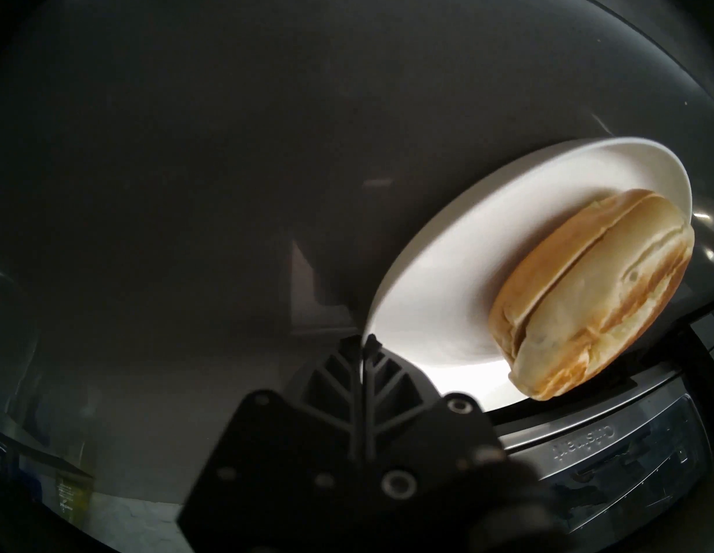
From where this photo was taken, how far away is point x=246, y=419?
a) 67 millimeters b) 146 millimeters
a
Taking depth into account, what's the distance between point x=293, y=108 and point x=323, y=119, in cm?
0.8 centimeters.
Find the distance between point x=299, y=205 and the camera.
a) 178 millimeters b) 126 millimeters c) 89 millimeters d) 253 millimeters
c
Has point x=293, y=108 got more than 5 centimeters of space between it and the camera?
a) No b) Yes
b
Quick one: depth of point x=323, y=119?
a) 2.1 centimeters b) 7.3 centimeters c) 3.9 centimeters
b
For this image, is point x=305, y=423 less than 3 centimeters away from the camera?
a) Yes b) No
b
